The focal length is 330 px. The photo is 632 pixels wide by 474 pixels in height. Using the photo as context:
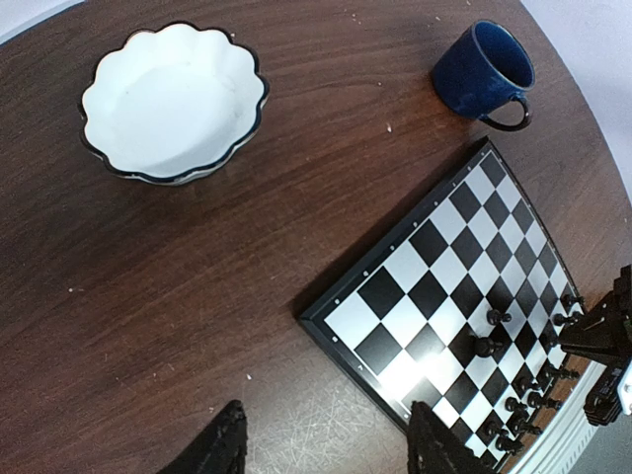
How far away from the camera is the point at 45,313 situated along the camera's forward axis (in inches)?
7.48

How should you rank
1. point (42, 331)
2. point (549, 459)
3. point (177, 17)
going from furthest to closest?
point (549, 459)
point (177, 17)
point (42, 331)

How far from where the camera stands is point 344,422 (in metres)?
0.248

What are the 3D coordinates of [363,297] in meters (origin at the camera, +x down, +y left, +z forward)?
(0.039, -0.030, 0.252)

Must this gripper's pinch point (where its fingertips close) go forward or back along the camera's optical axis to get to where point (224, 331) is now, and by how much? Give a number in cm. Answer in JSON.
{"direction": "forward", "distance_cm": 14.0}

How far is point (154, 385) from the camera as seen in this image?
0.210m

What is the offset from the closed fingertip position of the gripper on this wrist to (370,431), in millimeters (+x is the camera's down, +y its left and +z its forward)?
(105, -38, 161)

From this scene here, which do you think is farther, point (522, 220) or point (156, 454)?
point (522, 220)

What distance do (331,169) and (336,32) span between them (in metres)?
0.166

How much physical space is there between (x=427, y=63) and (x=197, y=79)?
0.840 feet

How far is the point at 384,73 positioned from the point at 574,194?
33.5 cm

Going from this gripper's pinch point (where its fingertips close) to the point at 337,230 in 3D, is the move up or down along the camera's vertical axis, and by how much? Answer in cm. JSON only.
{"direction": "up", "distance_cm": 6.6}

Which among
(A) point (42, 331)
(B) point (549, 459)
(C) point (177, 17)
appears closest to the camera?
(A) point (42, 331)

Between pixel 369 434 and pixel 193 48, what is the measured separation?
359 millimetres

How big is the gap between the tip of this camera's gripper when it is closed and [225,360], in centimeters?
15.9

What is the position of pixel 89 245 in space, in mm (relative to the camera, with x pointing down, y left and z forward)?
(-1, 179, 209)

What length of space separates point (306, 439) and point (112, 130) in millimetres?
290

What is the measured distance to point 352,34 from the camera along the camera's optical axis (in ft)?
1.022

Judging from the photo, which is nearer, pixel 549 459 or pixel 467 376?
pixel 467 376

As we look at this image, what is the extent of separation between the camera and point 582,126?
1.463ft

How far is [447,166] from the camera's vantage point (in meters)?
0.318

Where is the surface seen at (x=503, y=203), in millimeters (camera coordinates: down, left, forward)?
(-45, -188, 315)

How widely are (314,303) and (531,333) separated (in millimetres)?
245

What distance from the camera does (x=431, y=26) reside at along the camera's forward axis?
0.355 m

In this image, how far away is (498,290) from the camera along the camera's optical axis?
296 millimetres

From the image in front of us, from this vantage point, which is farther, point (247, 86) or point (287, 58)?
point (287, 58)

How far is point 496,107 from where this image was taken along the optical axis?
303 millimetres
